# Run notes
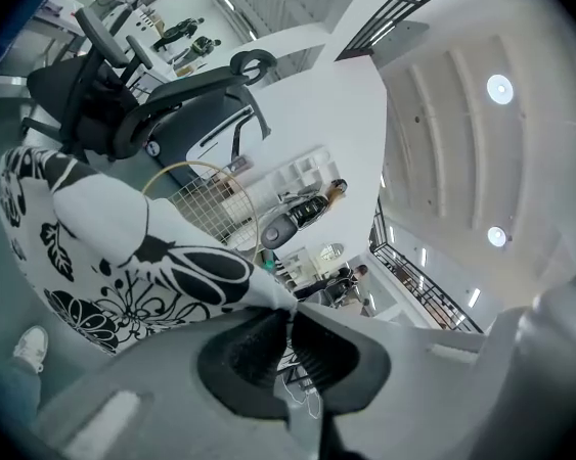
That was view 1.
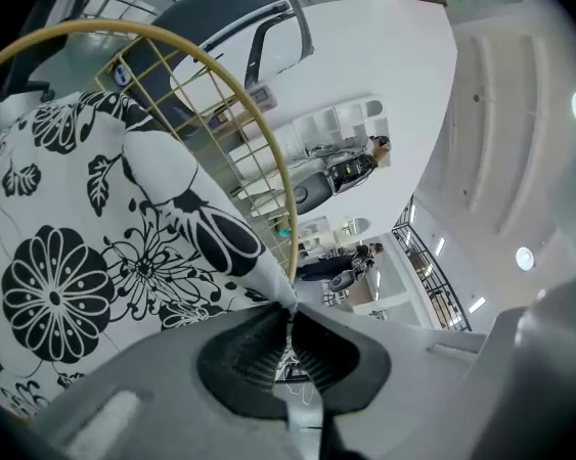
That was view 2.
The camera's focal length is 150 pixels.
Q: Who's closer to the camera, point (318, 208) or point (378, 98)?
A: point (378, 98)
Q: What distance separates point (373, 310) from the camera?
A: 3.66 m
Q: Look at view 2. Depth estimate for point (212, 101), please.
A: 0.73 m
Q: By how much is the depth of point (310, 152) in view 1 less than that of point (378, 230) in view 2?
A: 0.67 m
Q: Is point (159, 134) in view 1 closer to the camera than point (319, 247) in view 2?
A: yep
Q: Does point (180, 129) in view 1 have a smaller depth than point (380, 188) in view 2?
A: yep
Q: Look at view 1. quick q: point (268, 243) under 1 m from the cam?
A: nope
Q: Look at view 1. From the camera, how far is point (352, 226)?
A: 3.15 m
